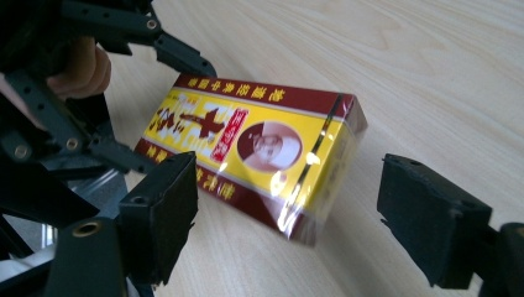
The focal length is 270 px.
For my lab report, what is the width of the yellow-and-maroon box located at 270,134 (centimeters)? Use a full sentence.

The real width of the yellow-and-maroon box located at 270,134 is roughly 5.7 centimeters.

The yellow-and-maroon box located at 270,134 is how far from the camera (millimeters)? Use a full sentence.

The range from the camera to the yellow-and-maroon box located at 270,134 is 115 millimeters.

